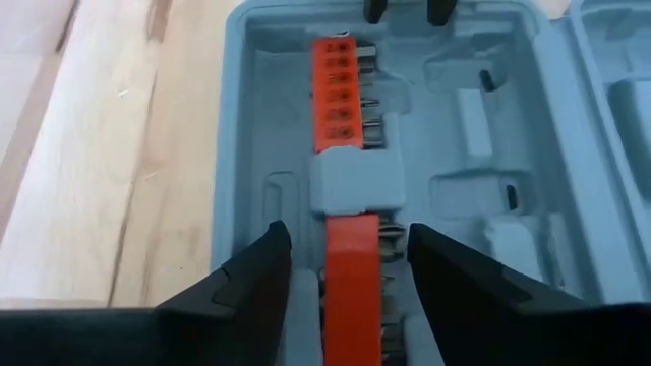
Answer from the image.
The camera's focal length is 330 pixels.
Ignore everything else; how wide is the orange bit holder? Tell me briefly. For the orange bit holder, the width is 1.7 centimetres.
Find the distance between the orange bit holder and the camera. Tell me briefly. The orange bit holder lies at roughly 11.7 centimetres from the camera.
